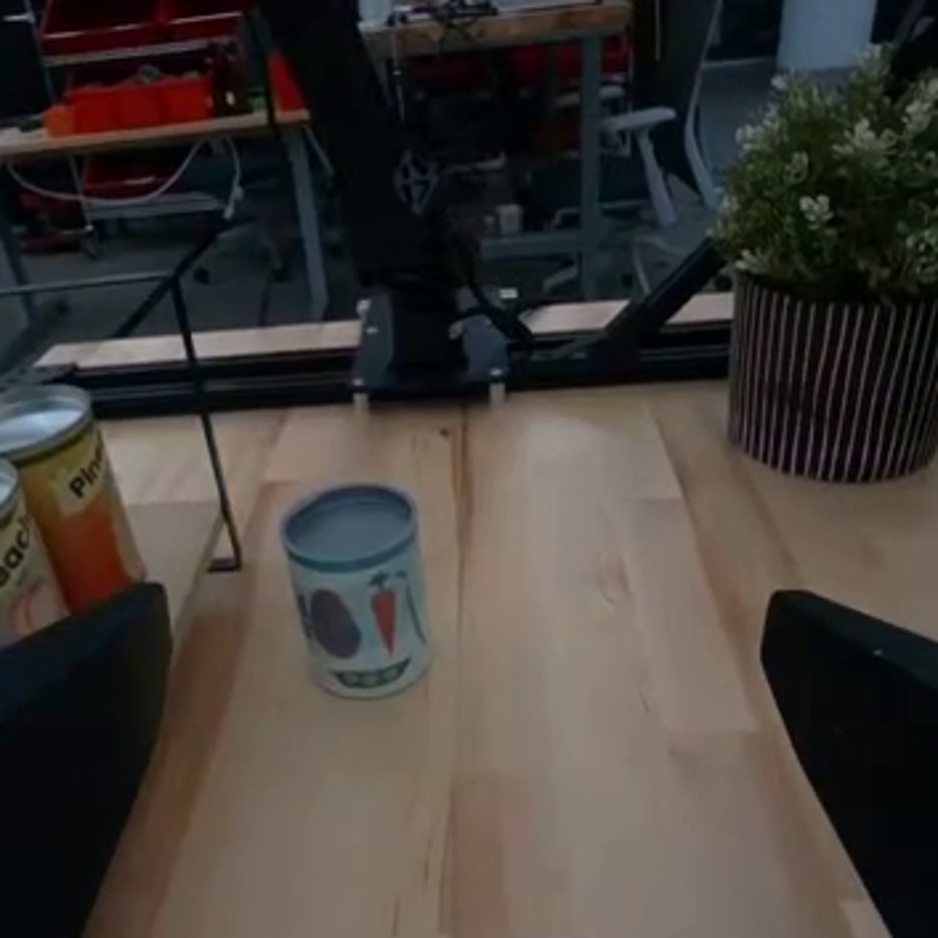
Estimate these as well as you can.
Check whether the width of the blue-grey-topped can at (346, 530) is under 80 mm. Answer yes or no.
Yes.
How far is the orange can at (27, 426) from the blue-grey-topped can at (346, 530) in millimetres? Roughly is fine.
149 mm.
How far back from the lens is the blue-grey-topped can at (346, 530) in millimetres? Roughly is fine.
404 mm.
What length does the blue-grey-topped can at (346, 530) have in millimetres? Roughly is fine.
103 mm.
